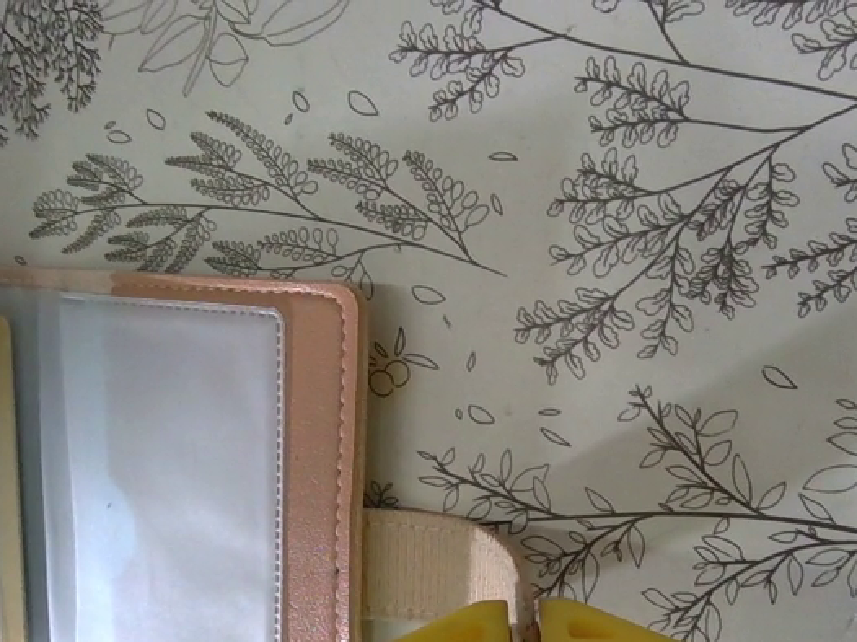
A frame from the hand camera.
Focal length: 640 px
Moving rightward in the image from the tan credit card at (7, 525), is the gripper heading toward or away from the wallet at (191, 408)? Toward.
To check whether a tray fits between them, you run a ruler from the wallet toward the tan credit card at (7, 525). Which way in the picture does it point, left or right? Left.
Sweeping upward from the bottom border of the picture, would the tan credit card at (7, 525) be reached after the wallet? No.
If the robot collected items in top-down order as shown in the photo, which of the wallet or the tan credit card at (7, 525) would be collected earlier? The wallet.
